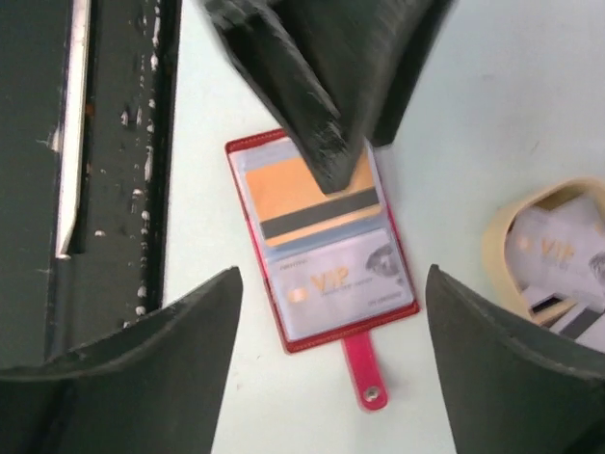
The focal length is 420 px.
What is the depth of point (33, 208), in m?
0.282
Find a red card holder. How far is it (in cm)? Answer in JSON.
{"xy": [325, 241], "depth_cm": 29.6}
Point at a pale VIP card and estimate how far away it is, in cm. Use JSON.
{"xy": [339, 284], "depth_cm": 29.6}
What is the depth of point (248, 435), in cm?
29.6
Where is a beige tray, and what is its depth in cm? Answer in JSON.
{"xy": [501, 224], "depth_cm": 28.8}
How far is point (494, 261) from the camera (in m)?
0.288
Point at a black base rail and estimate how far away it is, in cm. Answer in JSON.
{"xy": [118, 164], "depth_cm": 29.2}
